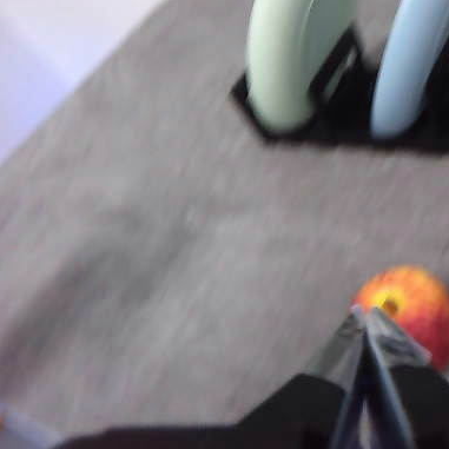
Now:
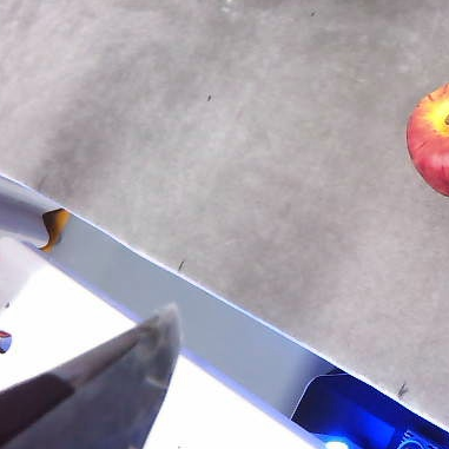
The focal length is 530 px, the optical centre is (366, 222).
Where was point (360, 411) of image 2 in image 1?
out of view
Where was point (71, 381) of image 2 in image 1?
on the gripper
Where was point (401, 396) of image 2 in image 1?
out of view
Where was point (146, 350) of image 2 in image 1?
on the gripper
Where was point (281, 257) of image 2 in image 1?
out of view
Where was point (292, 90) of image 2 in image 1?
[245, 285]
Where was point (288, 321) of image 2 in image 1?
out of view
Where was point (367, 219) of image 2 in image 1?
hidden
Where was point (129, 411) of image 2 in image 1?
on the gripper
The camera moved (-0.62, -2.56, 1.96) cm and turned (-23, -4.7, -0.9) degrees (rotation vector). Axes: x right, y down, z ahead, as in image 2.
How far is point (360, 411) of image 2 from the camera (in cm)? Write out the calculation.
Match in image 1: out of view, so can't triangulate
Depth: about 98.4 cm
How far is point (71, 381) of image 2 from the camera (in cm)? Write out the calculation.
Match in image 1: it moves with the camera, so can't triangulate
Depth: about 9.1 cm
